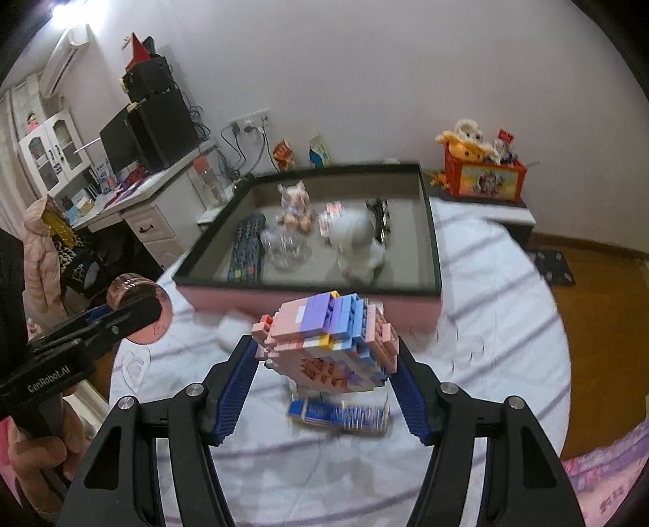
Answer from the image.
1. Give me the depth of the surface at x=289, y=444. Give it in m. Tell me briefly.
Depth: 0.168 m.
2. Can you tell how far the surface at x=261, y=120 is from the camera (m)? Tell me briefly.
Approximately 1.012 m.
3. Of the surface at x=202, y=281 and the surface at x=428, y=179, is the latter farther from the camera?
Yes
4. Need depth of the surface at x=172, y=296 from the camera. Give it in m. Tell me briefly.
Around 0.319 m.
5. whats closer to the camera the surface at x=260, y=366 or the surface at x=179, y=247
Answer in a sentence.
The surface at x=260, y=366 is in front.
